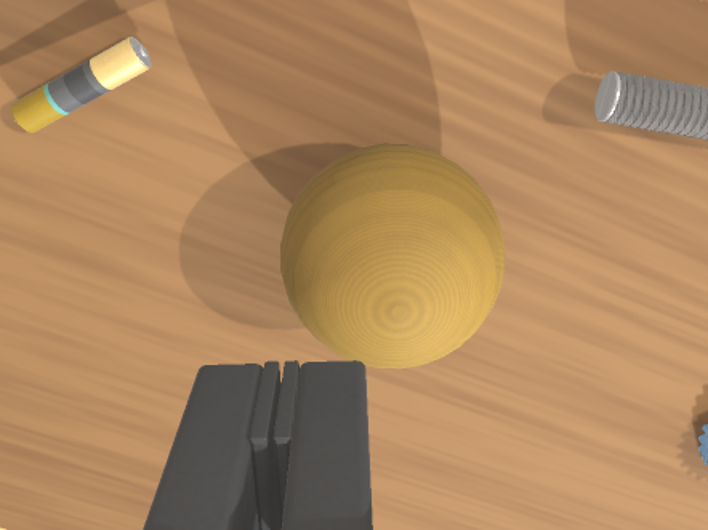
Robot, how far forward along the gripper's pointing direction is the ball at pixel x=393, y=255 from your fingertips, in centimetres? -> 8.0
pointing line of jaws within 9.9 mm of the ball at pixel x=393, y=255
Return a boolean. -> False
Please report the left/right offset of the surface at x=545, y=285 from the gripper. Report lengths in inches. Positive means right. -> 3.1
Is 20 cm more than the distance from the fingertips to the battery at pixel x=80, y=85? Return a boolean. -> True
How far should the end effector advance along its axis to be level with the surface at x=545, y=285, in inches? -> 5.7
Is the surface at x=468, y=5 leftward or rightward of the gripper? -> right
